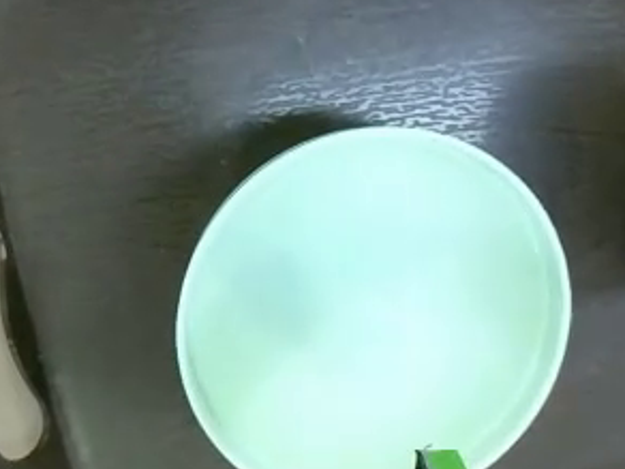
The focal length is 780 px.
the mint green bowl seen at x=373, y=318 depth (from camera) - 26.2 cm.
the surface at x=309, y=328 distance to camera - 25.9 cm.
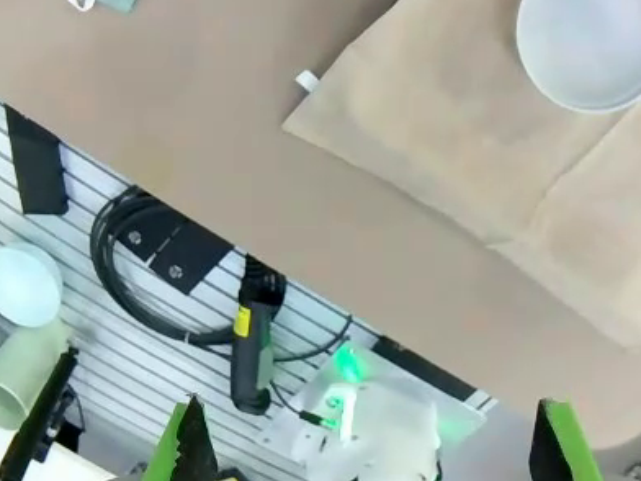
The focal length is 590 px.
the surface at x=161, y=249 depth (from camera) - 67.3 cm.
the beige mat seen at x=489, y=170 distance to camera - 44.5 cm.
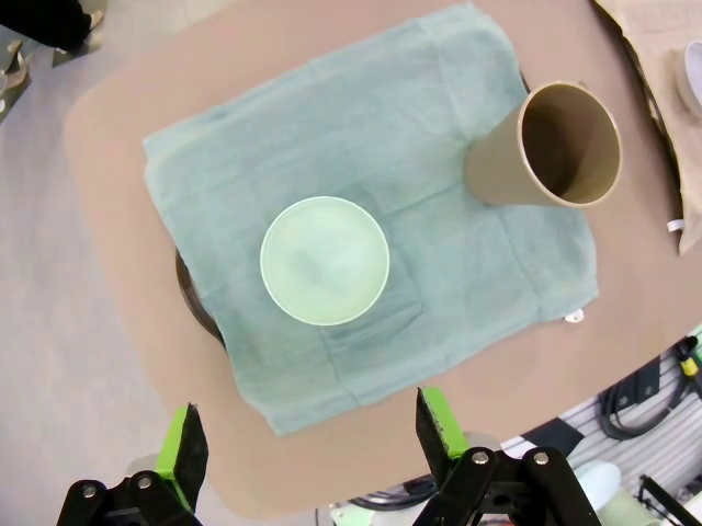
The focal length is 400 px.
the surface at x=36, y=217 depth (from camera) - 132.3 cm.
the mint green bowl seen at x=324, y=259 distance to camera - 39.3 cm.
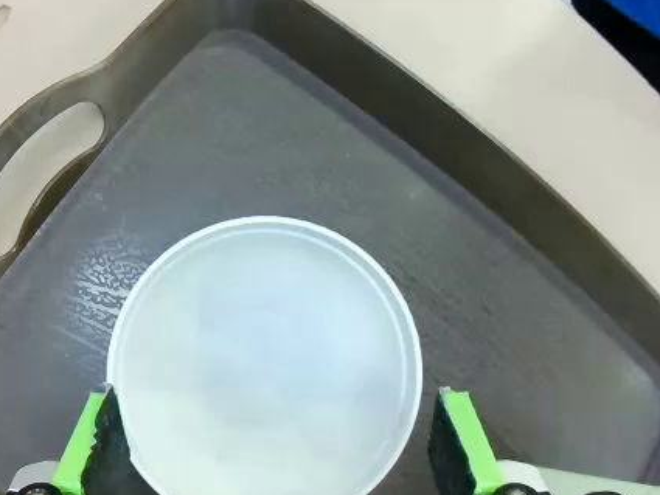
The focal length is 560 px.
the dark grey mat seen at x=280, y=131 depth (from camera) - 26.5 cm.
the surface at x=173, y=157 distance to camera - 25.1 cm.
